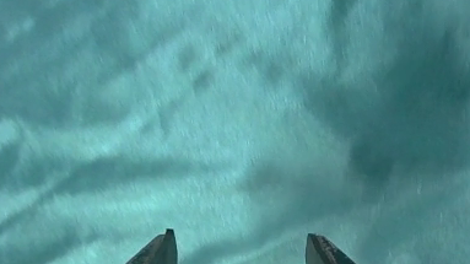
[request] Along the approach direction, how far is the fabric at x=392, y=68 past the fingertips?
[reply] 43 mm.
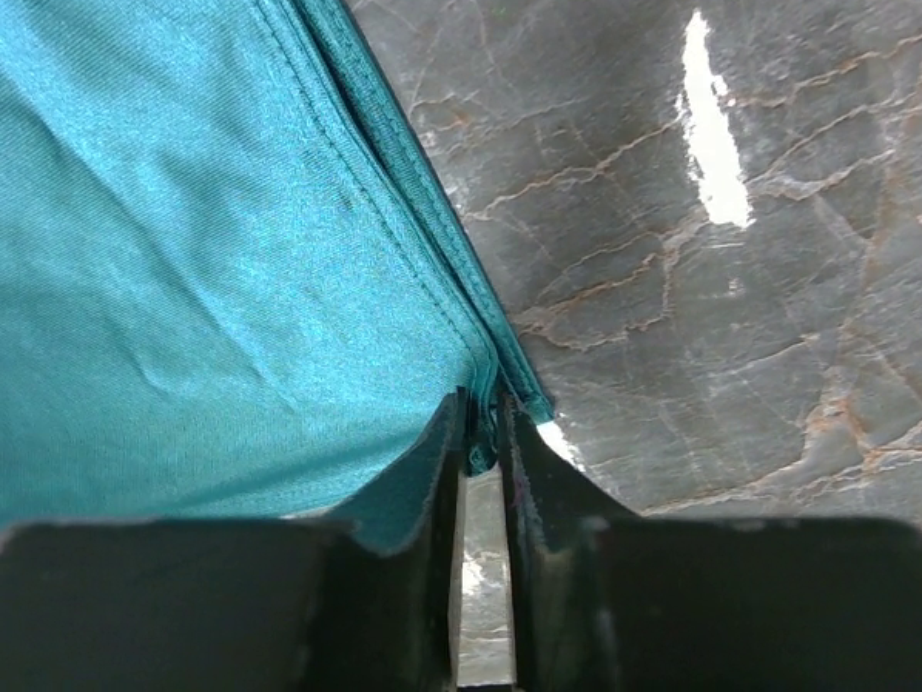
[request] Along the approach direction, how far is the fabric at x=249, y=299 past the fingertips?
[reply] 20 mm.
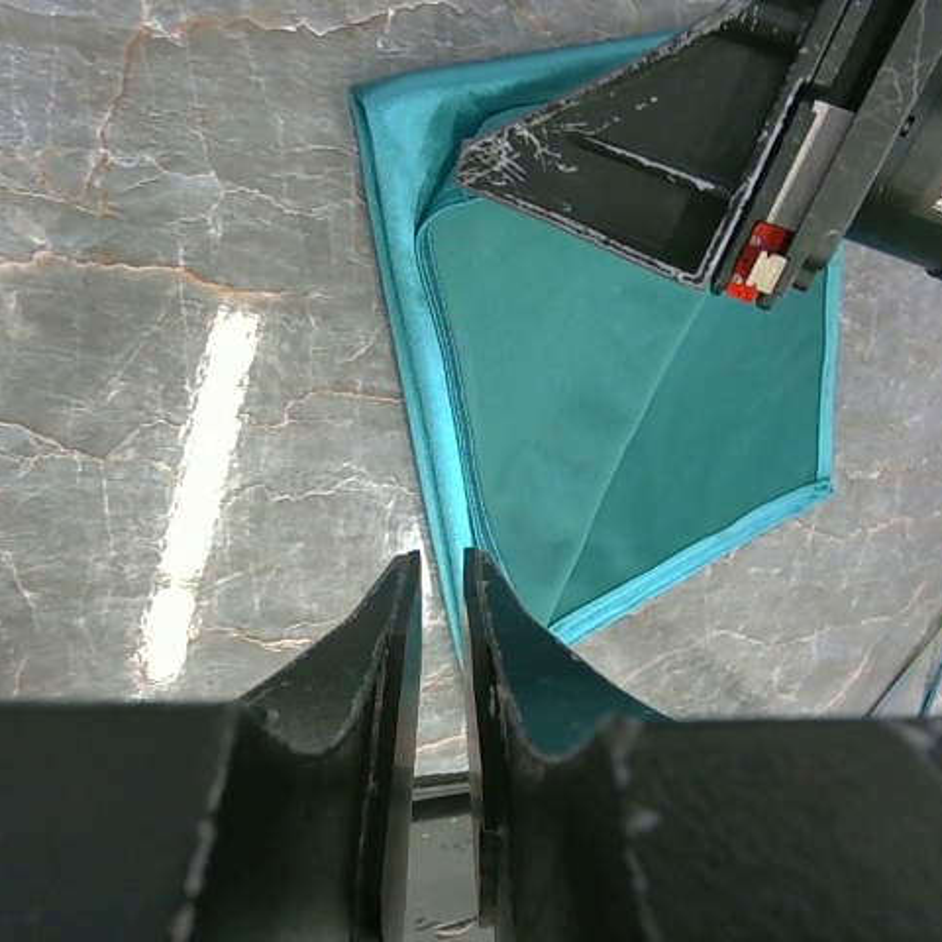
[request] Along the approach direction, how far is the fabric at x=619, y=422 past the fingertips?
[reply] 147 mm.
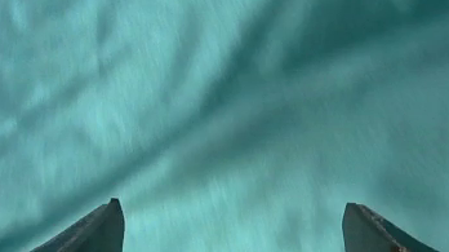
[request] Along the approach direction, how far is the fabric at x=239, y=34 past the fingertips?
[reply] 68 mm.
